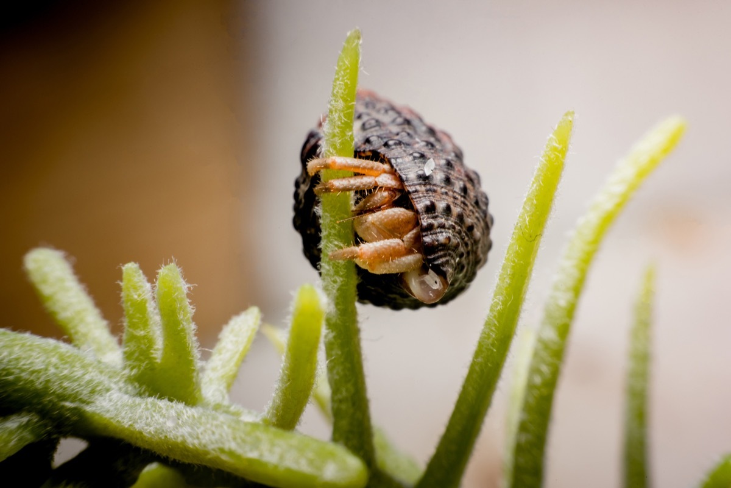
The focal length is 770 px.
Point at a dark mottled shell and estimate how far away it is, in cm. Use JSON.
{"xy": [424, 193], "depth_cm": 4.8}
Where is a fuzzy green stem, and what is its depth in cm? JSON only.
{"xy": [343, 272], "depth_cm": 4.0}
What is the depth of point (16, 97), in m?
0.068
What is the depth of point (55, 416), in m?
0.038
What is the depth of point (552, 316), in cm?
4.3
